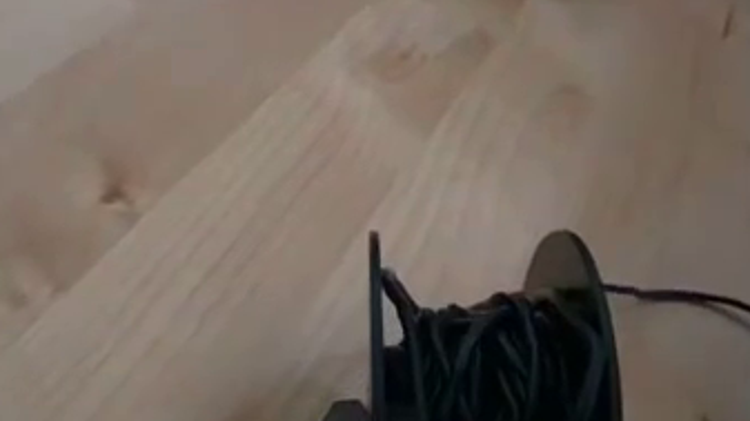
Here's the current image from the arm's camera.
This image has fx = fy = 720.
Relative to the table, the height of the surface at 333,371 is 0.0 inches.
